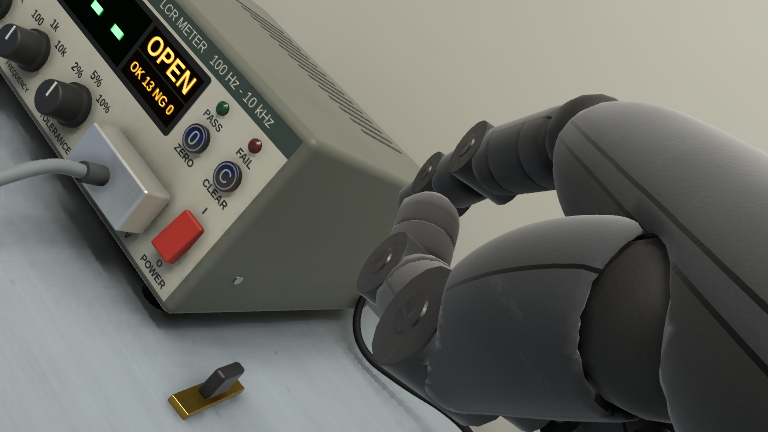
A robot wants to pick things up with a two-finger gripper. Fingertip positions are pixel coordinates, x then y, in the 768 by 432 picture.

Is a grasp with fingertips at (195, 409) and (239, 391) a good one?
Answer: Yes

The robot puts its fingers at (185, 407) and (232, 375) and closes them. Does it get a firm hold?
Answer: Yes

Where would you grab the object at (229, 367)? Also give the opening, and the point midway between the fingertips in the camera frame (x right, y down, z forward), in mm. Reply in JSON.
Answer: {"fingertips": [[193, 368], [232, 415]], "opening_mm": 30, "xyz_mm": [-82, 84, 308]}

